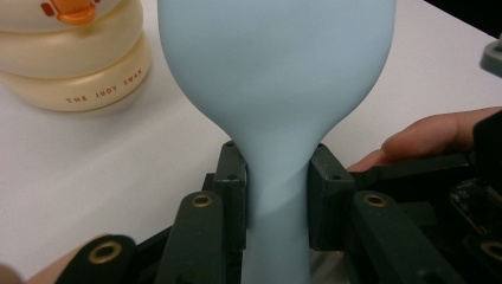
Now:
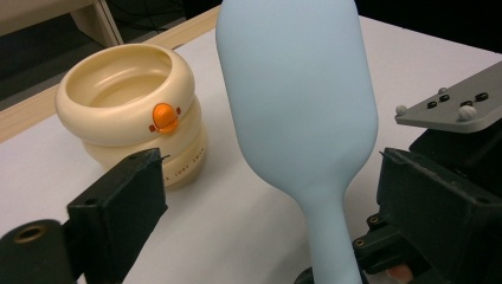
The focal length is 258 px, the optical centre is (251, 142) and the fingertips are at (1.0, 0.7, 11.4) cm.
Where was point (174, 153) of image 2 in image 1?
[95, 63]
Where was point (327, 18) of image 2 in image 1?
out of view
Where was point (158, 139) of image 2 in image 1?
[66, 34]
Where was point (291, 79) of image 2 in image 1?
out of view
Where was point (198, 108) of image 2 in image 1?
[137, 9]
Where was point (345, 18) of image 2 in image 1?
out of view
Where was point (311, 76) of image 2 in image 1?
out of view
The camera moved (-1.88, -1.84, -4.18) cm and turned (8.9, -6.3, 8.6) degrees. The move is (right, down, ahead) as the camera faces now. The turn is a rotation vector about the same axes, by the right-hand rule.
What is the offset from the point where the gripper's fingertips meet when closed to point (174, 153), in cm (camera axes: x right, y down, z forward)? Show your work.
Same point in image 1: (95, 63)
Lens distortion: small
Corrected for the turn = (95, 63) rotated by (-8.9, 6.3, -8.6) degrees = (129, 128)
Disparity in x = 129 - 174 = -45 px
Pixels from centre = 129 - 251 = -122 px
Depth = (focal length * move right - pixels from centre * move ahead) / disparity = (258 * (-1.88) - (-122) * (-4.18)) / (-45) = (-485.04 - 509.96) / (-45) = -995 / (-45) = 22.1 cm
Right of the camera = (x - centre x) * depth / focal length = (174 - 251) * 22.1 / 258 = -6.6 cm
Down from the camera = (y - centre y) * depth / focal length = (153 - 142) * 22.1 / 258 = 0.9 cm
From the fingertips = (right, down, depth) - fingertips = (-6.6, 0.9, 22.1) - (1.0, 0.7, 11.4) = (-7.6, 0.2, 10.7) cm
Between the fingers? no
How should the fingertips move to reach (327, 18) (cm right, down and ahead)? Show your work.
Same point in image 1: out of view, so can't triangulate
Estimated depth: about 12.1 cm
Right of the camera = (x - centre x) * depth / focal length = (327 - 251) * 12.1 / 258 = 3.6 cm
Down from the camera = (y - centre y) * depth / focal length = (18 - 142) * 12.1 / 258 = -5.8 cm
From the fingertips = (right, down, depth) - fingertips = (3.6, -5.8, 12.1) - (1.0, 0.7, 11.4) = (2.6, -6.5, 0.7) cm
Between the fingers? no
